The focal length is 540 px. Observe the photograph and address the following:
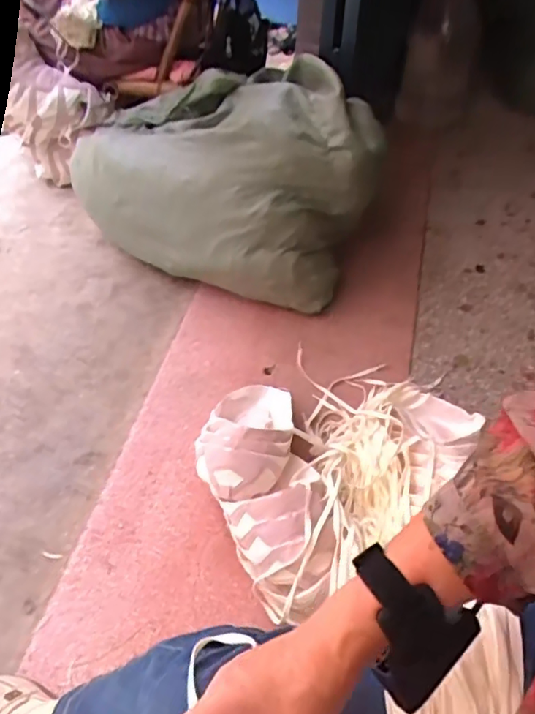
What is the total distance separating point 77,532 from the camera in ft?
3.013

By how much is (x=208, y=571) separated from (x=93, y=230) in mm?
984

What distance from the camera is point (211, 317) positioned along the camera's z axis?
1.227 meters

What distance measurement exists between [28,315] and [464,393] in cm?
99.9

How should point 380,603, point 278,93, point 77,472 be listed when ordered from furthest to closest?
point 278,93
point 77,472
point 380,603

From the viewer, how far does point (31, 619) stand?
0.846 meters

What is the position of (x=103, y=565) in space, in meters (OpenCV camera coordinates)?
(-0.265, 0.336, 0.881)

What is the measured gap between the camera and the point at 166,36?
140.9cm

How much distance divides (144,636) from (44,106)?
1.297 metres

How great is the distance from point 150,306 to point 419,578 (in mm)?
1083

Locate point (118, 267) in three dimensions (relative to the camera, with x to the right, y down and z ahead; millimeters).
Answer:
(-374, -224, 1361)

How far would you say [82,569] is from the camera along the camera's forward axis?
0.881 m

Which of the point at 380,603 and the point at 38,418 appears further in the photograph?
the point at 38,418

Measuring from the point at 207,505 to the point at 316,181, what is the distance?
0.677 meters

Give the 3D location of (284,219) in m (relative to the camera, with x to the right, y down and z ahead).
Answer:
(0.035, -0.280, 1.111)

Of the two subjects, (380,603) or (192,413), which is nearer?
(380,603)

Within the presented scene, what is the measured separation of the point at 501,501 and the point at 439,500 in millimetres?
35

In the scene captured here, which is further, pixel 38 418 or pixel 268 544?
pixel 38 418

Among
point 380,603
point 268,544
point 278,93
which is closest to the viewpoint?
point 380,603

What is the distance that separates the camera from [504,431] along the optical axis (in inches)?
14.42

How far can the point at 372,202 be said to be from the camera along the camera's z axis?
3.879ft

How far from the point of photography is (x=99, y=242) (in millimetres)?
1443

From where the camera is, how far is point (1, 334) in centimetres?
125.9
